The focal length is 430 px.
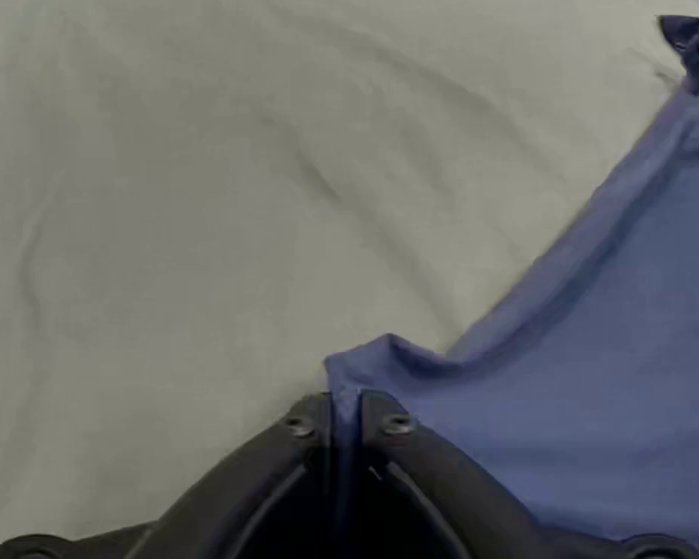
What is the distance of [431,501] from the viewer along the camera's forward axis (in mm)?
72

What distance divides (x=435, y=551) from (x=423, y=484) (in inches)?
0.53

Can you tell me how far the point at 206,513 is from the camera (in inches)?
2.59

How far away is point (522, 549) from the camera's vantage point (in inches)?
2.22

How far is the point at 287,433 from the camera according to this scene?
94mm

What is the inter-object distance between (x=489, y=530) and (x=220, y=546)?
0.043m

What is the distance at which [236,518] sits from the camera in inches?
2.61

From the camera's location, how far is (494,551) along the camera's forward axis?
0.057 metres

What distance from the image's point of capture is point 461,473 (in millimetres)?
78

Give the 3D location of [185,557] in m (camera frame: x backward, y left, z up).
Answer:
(-0.054, 0.024, -0.043)

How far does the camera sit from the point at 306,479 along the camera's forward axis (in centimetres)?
8.4

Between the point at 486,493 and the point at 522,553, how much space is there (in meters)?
0.017

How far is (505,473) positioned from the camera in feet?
0.418

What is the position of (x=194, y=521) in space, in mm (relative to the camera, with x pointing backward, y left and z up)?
(-63, 25, -42)

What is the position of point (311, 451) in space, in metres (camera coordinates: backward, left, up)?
(-0.088, 0.008, -0.037)
